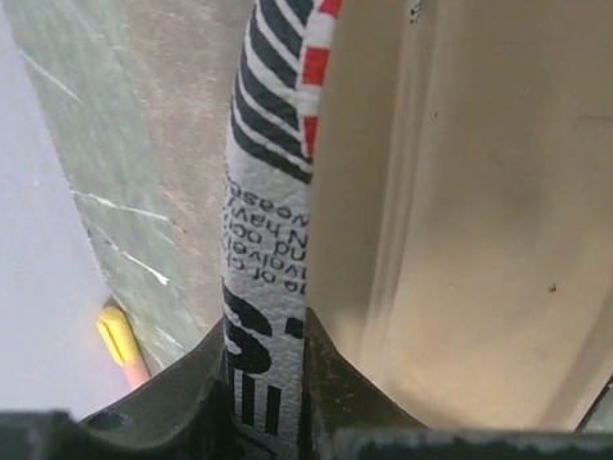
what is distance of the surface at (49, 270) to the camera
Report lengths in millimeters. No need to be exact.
About 395 mm
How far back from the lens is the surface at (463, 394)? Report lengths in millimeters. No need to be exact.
About 170 mm
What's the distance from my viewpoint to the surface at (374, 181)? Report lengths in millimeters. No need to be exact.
About 132 mm
